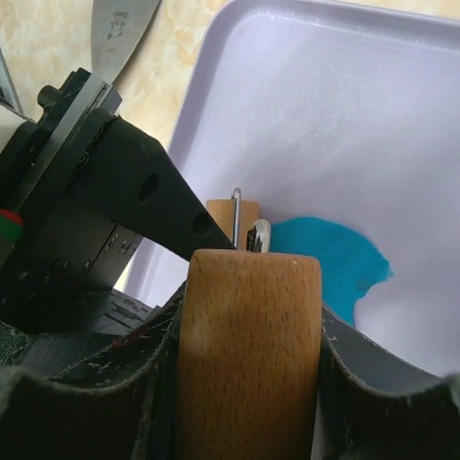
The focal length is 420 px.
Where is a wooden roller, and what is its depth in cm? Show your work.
Location: (252, 297)
Edge pixels: (179, 353), (317, 362)
Size in pixels = √((317 − 179)² + (362 − 353)²) = 138 px
True size ≈ 2.9 cm
Depth = focal length × true size ÷ size in pixels = 420 × 2.9 ÷ 138 = 8.8 cm
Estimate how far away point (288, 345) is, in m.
0.084
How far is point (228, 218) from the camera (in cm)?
22.3
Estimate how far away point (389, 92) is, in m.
0.210
